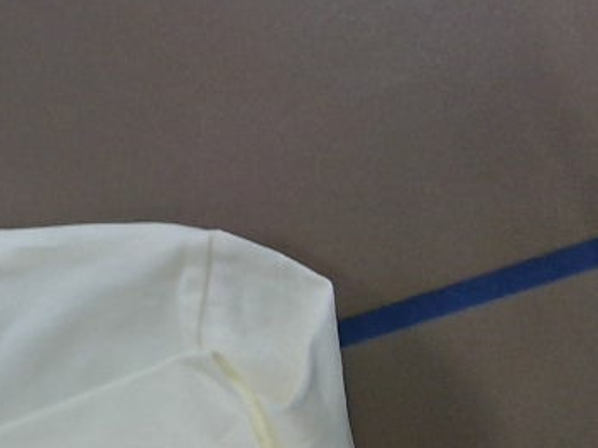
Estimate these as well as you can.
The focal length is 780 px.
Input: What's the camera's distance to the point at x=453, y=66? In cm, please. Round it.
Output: Maybe 29 centimetres.
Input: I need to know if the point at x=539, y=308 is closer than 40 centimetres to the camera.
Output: yes
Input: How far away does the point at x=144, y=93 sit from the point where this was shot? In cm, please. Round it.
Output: Around 31 centimetres.
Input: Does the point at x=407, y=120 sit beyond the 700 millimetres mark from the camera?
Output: no
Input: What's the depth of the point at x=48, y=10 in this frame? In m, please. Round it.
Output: Depth: 0.32 metres.
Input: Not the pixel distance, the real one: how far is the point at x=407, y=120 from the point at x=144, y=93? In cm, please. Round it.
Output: About 11 centimetres, straight-line.
